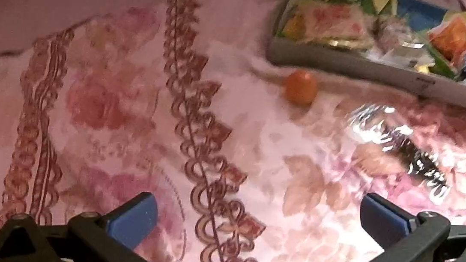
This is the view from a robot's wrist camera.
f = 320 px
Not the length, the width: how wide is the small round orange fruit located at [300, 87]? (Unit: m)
0.033 m
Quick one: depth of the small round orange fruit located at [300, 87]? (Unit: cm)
30.7 cm
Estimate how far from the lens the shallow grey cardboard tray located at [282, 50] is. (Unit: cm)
34.5 cm
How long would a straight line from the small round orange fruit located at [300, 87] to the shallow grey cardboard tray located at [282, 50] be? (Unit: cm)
6.0 cm
